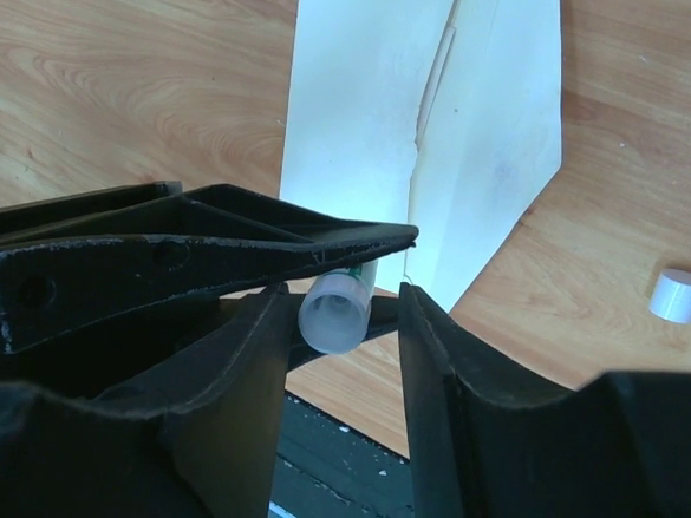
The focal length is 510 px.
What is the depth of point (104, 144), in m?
0.39
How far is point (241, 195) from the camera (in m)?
0.19
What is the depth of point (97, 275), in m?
0.12
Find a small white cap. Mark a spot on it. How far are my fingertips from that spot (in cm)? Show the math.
Where the fingertips would meet: at (323, 293), depth: about 14.9 cm
Small white cap: at (680, 287), depth: about 24.5 cm
Ahead = object depth - fingertip depth = 24.5 - 14.9 = 9.6 cm
Right of the fingertips: about 17.0 cm
Down from the fingertips: about 0.9 cm
Total distance = sqrt(ahead^2 + right^2 + down^2) = sqrt(9.6^2 + 17.0^2 + 0.9^2) = 19.5 cm
